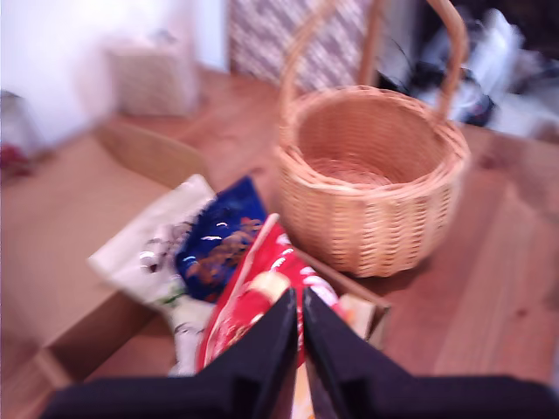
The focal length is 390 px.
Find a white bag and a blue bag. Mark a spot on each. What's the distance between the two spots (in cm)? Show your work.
White bag: pixel (149, 245), depth ≈ 36.5 cm
Blue bag: pixel (217, 240), depth ≈ 34.2 cm
Offset in the image plane ≈ 6.7 cm
Depth offset = 36.5 − 34.2 = 2.3 cm
Total distance = √(offset in the image plane² + depth offset²) = √(6.7² + 2.3²) = 7.1 cm
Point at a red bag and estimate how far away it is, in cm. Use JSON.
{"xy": [262, 291], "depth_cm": 29.0}
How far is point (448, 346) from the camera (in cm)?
36.3
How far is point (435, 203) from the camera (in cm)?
34.4
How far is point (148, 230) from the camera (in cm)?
36.8
